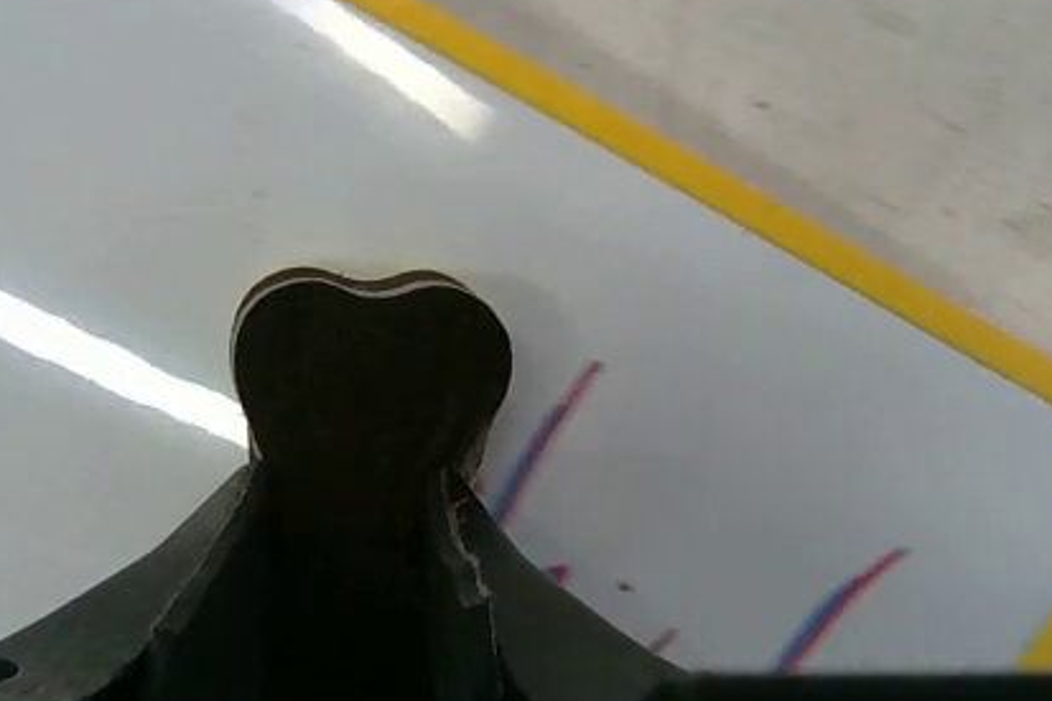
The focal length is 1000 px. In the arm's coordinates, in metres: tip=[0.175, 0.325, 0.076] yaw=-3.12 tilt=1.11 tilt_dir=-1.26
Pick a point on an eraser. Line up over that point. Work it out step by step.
Eraser: pixel (370, 358)
Spot straight below the gripper: (353, 496)
Error right in the image ≈ 0.009 m
Error up in the image ≈ 0.019 m
Image right, in the arm's axes = (cos(yaw), sin(yaw)) = (cos(-3.12), sin(-3.12)) = (-1.000, -0.022)
Image up, in the arm's axes = (-sin(yaw), cos(yaw)) = (0.022, -1.000)
Move = error right · image right + error up · image up = 0.009 · (-1.000, -0.022) + 0.019 · (0.022, -1.000) = (-0.009, -0.019) m
Goal = tip + move = (0.175, 0.325) + (-0.009, -0.019) = (0.166, 0.306) m
Length of the move = √((-0.009)² + (-0.019)²) = 0.021 m
Lined up before the move (within 0.02 m)? 0.021 ≥ 0.02, so no
